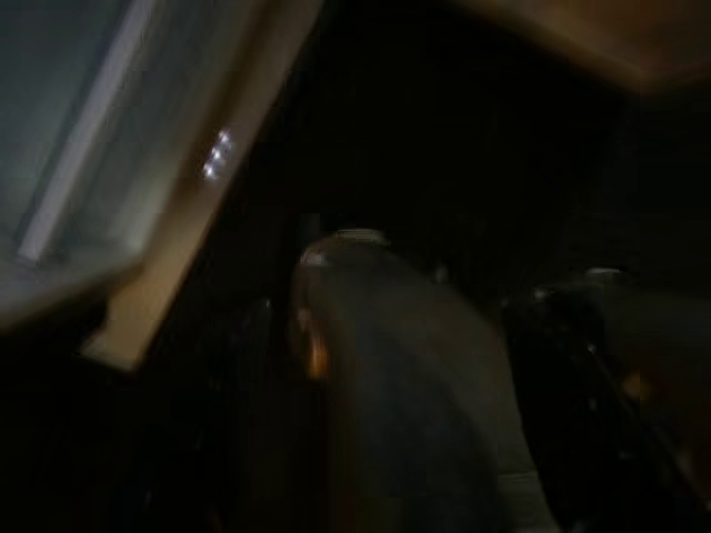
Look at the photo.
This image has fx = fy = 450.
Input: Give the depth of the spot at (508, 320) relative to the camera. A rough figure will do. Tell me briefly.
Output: 4 inches.
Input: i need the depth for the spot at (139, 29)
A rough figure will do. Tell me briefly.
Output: I'd say 14 inches.
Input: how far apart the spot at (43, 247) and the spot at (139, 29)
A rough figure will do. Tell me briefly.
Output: I'd say 7 inches.
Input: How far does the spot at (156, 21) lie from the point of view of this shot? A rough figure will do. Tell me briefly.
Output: Around 15 inches.
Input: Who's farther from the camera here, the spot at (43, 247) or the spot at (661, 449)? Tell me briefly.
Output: The spot at (43, 247) is the more distant one.
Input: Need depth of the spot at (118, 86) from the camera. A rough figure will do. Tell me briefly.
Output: About 14 inches from the camera.
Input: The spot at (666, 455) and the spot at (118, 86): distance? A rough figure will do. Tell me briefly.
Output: Approximately 16 inches.
